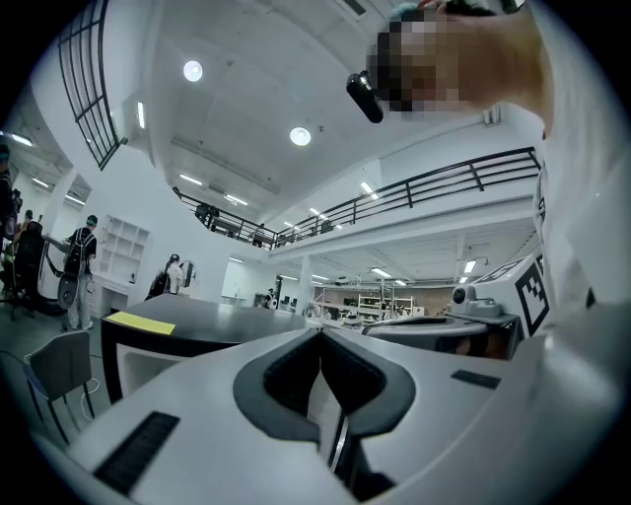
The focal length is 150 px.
[INFO] the point at <441, 180> camera range: 2.05 m
[INFO] the point at <385, 216> camera depth: 2.55 m
[INFO] the point at <223, 204> depth (from camera): 5.77 m
[INFO] farther one between the point at <257, 180> and the point at <442, 184>: the point at <257, 180>
[INFO] the point at <354, 346> camera range: 0.07 m
[INFO] the point at <336, 172> depth estimate: 4.22 m
